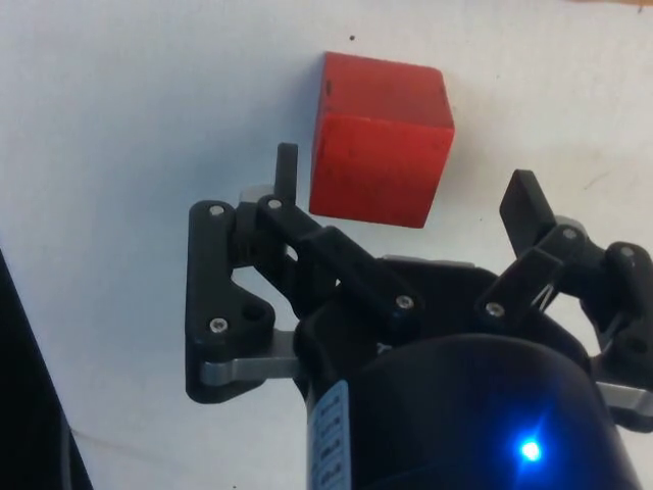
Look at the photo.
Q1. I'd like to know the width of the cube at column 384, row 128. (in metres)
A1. Something like 0.051 m.

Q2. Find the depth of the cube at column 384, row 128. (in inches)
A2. Roughly 9.0 in from the viewpoint.

